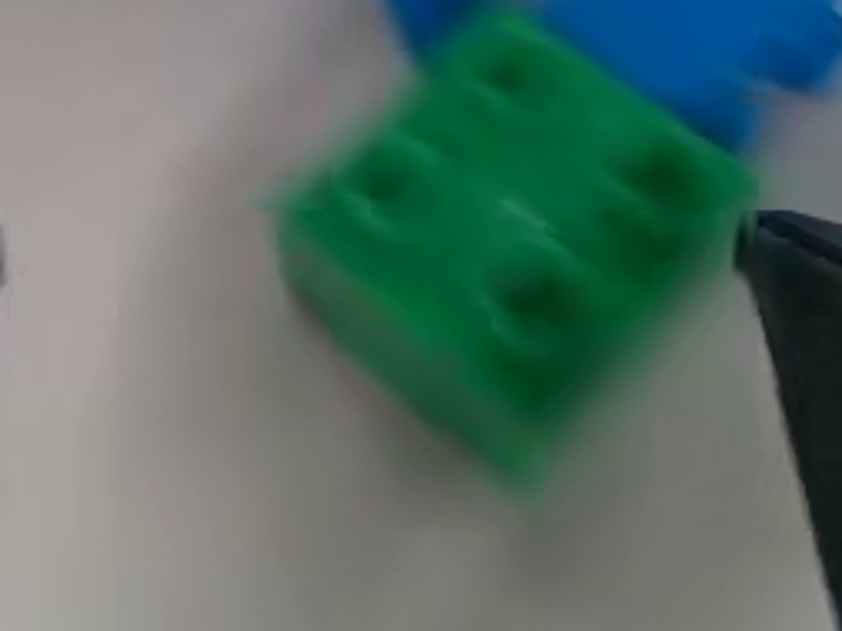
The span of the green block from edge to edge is 3 centimeters.
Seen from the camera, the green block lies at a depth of 12 centimeters.
